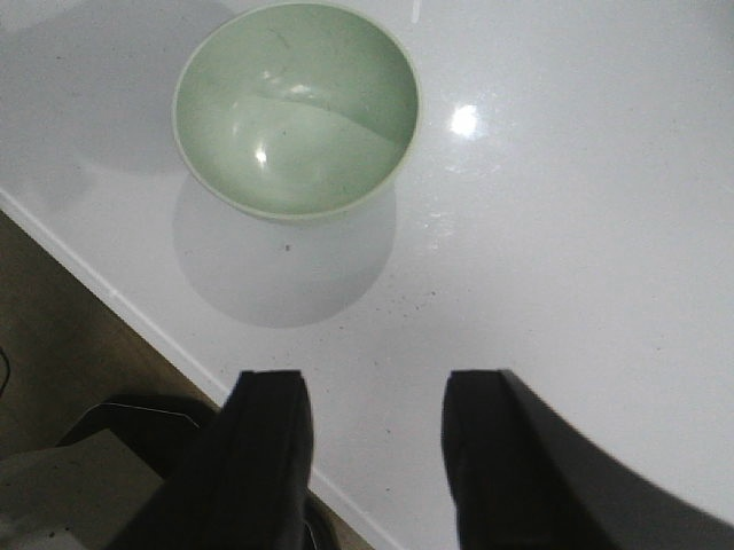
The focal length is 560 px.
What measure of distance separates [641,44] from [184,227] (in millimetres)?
326

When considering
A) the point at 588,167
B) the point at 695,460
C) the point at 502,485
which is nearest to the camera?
the point at 502,485

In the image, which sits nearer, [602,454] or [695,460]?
[602,454]

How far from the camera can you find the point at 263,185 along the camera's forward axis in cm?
35.4

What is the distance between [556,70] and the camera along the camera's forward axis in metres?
0.380

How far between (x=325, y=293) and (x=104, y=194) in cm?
15.3

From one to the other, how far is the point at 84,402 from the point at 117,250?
0.731m

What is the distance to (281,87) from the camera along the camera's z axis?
363 mm

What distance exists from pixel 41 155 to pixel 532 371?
0.330 metres

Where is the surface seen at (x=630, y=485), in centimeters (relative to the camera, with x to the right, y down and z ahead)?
(3.6, 3.0, 7.7)

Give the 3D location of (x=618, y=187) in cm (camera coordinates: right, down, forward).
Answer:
(15.8, -4.6, 35.2)

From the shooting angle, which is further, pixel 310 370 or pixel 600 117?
pixel 600 117

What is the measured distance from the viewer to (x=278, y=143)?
36.4 centimetres

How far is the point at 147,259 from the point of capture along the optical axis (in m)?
0.341

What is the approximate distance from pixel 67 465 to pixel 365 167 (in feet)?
1.990

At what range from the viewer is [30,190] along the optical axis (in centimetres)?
35.6

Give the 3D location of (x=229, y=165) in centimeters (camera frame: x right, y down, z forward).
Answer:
(-8.1, -5.8, 34.2)

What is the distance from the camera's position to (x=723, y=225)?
0.344m

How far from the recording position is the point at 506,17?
0.393 metres

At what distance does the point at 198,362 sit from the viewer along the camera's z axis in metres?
0.322

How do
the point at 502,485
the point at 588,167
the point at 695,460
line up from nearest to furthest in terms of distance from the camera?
the point at 502,485
the point at 695,460
the point at 588,167

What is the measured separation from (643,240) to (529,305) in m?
0.082

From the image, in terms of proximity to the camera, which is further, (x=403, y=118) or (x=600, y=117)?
(x=600, y=117)
